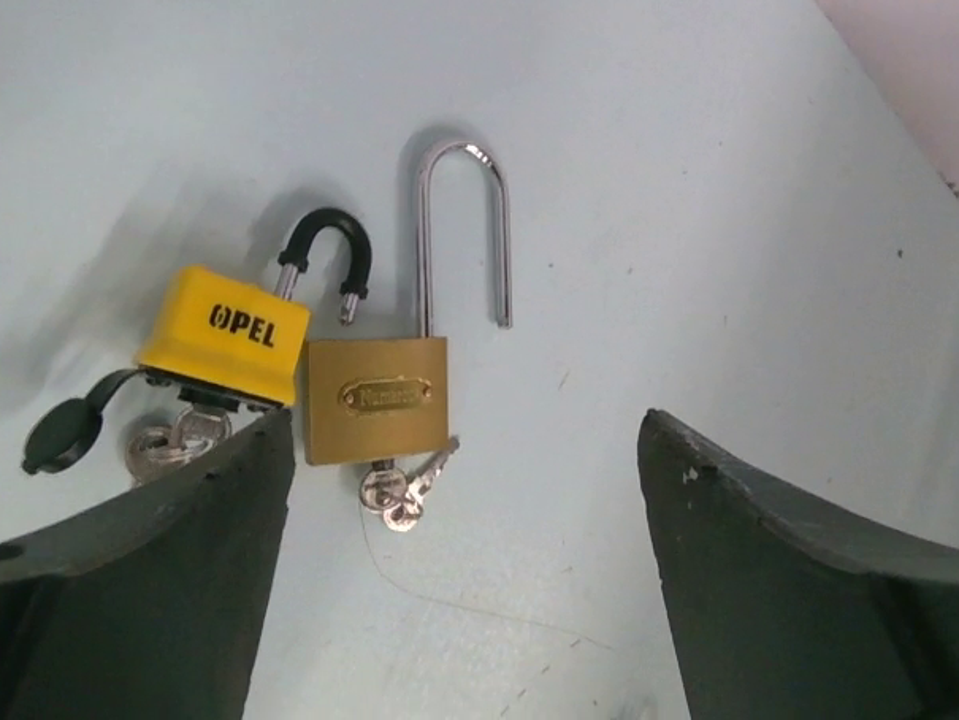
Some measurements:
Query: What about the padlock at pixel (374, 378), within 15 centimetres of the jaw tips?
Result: Yes
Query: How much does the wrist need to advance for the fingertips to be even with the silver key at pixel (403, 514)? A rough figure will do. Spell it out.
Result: Four centimetres
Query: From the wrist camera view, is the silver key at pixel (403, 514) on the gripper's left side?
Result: Yes
